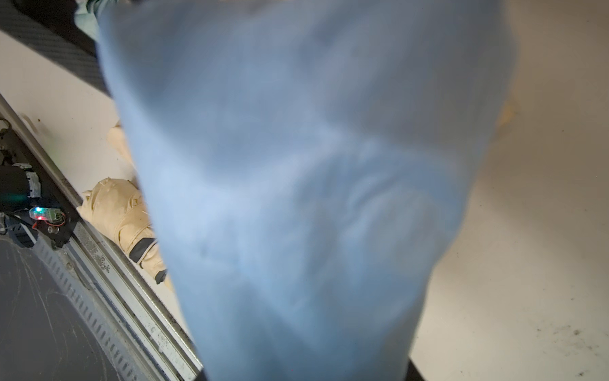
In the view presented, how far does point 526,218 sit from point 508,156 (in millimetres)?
48

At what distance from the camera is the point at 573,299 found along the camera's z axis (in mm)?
170

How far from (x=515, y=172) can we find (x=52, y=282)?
62.1cm

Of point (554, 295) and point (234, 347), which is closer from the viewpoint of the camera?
point (234, 347)

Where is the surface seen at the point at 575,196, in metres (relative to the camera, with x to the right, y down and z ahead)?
(0.204, 0.005, 0.165)

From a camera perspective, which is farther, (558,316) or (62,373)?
(62,373)

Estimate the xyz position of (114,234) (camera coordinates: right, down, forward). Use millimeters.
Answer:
(-209, 45, 255)

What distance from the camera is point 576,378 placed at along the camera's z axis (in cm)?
17.3

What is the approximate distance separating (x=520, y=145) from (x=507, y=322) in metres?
0.135

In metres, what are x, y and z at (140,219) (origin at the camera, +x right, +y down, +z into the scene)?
(-0.183, 0.030, 0.257)

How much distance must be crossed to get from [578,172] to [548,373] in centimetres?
15.2

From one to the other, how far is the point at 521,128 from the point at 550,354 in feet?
0.559

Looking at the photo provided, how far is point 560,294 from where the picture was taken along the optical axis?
0.172 m

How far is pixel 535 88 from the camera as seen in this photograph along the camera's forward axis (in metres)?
0.168

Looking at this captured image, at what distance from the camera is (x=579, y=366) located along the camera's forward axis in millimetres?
172

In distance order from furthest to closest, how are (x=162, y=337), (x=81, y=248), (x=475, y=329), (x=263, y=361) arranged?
1. (x=81, y=248)
2. (x=162, y=337)
3. (x=475, y=329)
4. (x=263, y=361)

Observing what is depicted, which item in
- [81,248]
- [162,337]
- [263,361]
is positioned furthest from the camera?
[81,248]

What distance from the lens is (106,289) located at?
0.334 metres

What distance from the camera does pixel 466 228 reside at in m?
0.188

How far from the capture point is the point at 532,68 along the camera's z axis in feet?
0.550

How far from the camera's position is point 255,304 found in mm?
91

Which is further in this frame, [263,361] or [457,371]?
[457,371]

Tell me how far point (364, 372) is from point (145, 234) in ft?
0.876
